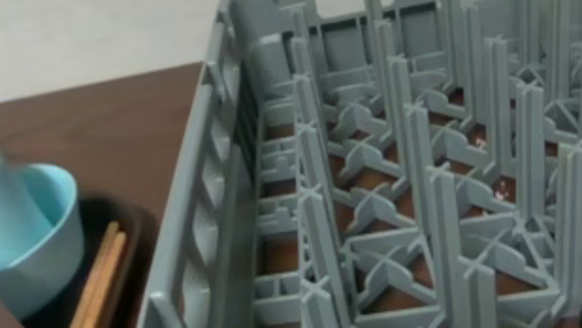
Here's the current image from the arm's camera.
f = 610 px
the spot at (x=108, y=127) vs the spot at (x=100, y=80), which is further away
spot at (x=100, y=80)
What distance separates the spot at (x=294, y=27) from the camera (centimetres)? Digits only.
46.7
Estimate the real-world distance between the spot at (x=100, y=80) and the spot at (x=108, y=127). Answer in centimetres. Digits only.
10.4
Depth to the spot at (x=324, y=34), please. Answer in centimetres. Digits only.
47.9
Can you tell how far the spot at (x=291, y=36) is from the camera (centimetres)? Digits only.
48.1
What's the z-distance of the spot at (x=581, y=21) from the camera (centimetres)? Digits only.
41.9
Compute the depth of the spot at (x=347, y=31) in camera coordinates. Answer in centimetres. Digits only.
47.5
